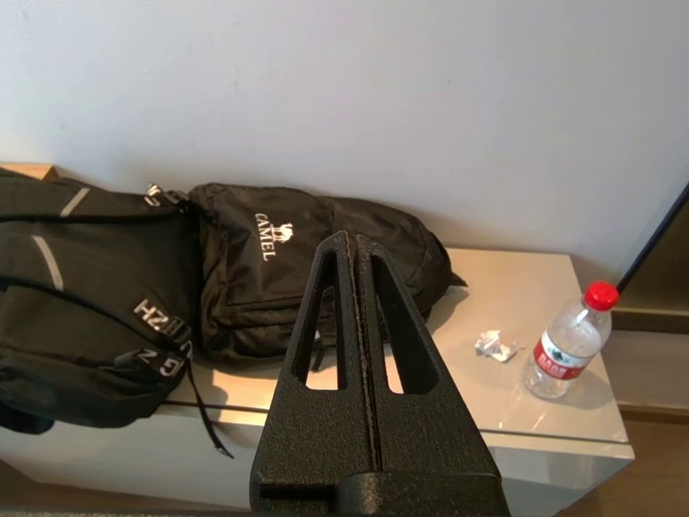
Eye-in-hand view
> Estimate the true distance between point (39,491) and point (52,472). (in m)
0.141
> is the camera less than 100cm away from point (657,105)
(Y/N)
Y
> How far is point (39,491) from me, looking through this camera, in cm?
107.0
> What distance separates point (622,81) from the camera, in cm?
62.3
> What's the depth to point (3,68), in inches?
25.9
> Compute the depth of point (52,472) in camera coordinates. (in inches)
39.1
